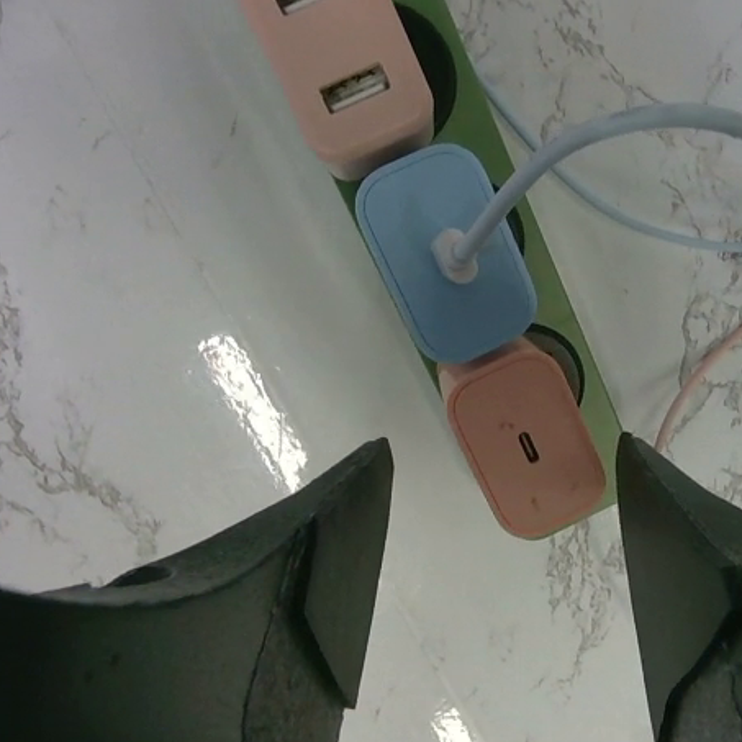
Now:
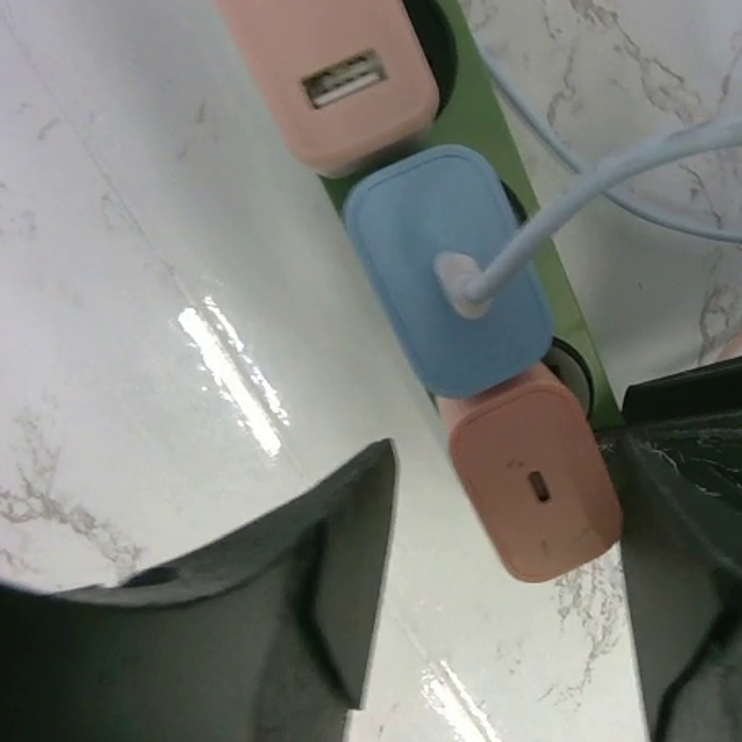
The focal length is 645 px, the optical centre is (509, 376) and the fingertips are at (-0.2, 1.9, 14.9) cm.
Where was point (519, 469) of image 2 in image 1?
[509, 430]
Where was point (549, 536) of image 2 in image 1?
[539, 493]
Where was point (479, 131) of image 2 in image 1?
[475, 143]
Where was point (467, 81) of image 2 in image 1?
[465, 99]
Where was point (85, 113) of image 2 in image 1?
[134, 126]
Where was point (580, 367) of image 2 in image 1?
[571, 356]
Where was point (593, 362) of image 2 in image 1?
[579, 352]
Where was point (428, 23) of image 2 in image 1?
[429, 48]
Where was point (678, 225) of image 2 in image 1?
[660, 233]
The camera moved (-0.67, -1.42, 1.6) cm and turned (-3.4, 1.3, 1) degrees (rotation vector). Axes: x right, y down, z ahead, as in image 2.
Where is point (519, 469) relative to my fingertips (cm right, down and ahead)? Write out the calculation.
Same point in image 1: (509, 430)
Lens distortion: small
Corrected for the turn = (509, 430) rotated by (3.4, -1.3, -1) degrees = (495, 392)
Parallax in y = 392 - 469 = -77 px
Pixels from centre = 392 - 376 = 16 px
Depth = (focal length * move down - pixels from centre * move ahead) / parallax = (645 * (-1.42) - 16 * 1.6) / (-77) = (-915.9 - 25.6) / (-77) = -941.5 / (-77) = 12.2 cm
Right of the camera = (x - centre x) * depth / focal length = (519 - 509) * 12.2 / 645 = 0.2 cm
Down from the camera = (y - centre y) * depth / focal length = (469 - 376) * 12.2 / 645 = 1.8 cm
From the fingertips = (right, down, depth) - fingertips = (0.2, 1.8, 12.2) - (-0.2, 1.9, 14.9) = (0.4, -0.1, -2.7) cm
Between the fingers? no
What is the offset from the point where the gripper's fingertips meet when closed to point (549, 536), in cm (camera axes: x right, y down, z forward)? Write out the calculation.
Same point in image 1: (539, 493)
Lens distortion: small
Corrected for the turn = (539, 493) rotated by (3.4, -1.3, -1) degrees = (526, 453)
Parallax in y = 453 - 536 = -83 px
Pixels from centre = 453 - 376 = 77 px
Depth = (focal length * move down - pixels from centre * move ahead) / parallax = (645 * (-1.42) - 77 * 1.6) / (-83) = (-915.9 - 123.2) / (-83) = -1039.1 / (-83) = 12.5 cm
Right of the camera = (x - centre x) * depth / focal length = (549 - 509) * 12.5 / 645 = 0.8 cm
Down from the camera = (y - centre y) * depth / focal length = (536 - 376) * 12.5 / 645 = 3.1 cm
From the fingertips = (right, down, depth) - fingertips = (0.8, 3.1, 12.5) - (-0.2, 1.9, 14.9) = (1.0, 1.2, -2.4) cm
Between the fingers? maybe
